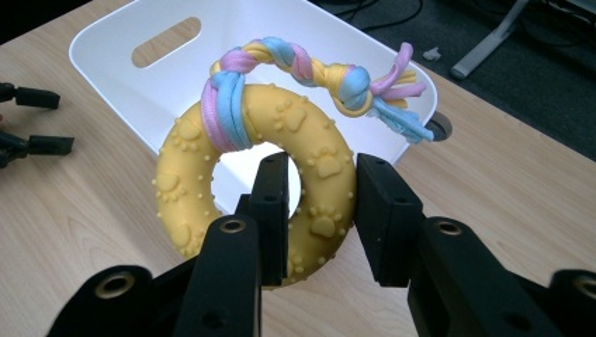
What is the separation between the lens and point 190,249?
9.5cm

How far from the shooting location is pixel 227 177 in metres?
0.345

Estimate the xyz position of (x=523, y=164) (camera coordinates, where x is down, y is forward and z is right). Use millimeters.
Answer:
(-4, 368, 274)

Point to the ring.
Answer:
(253,174)

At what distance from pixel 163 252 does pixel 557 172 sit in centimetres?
45.8

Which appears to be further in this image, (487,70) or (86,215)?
(487,70)

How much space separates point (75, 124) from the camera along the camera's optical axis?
1.255 ft

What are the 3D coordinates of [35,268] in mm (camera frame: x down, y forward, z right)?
(99, 299, -258)

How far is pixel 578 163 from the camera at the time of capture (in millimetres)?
371

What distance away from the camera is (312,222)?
0.309ft

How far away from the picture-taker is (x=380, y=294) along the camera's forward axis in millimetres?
293

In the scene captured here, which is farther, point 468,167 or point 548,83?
point 548,83

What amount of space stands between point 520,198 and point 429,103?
22.0cm

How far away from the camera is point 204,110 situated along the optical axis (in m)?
0.093

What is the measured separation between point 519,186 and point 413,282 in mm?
361

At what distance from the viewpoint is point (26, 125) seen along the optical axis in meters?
0.380

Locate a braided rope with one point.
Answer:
(309, 66)

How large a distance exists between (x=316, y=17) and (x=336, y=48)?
3.3cm
